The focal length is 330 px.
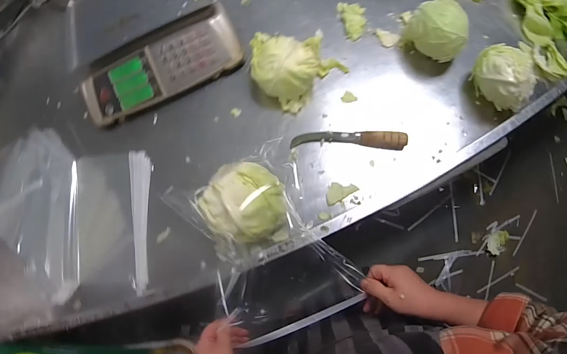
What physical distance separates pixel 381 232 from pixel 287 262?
1.319ft

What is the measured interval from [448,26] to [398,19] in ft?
0.513

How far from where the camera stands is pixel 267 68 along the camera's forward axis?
1.749 feet

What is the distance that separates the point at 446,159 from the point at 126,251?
0.605m

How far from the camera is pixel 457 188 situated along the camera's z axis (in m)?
1.292

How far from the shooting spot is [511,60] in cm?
46.5

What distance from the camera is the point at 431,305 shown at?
1.250ft

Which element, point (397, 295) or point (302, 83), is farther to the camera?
point (302, 83)

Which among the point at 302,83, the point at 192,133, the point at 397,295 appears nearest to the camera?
the point at 397,295

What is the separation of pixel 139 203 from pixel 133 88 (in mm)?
228

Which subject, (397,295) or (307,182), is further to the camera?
(307,182)

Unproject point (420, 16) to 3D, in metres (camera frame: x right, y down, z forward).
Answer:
(0.262, -0.285, 0.524)

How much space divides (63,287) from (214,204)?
0.404m

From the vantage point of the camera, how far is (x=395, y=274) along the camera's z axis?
1.431ft

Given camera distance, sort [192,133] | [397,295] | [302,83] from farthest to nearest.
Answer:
1. [192,133]
2. [302,83]
3. [397,295]

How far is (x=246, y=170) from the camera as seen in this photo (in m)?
0.462

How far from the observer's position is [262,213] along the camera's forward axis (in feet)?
1.484

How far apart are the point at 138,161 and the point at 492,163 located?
142.9 centimetres

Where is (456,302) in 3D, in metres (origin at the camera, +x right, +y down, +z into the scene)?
(0.232, 0.166, 0.374)

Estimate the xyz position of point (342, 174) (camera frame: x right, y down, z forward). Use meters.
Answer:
(0.099, -0.003, 0.558)

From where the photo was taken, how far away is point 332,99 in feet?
1.959

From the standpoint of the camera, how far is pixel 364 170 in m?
0.556
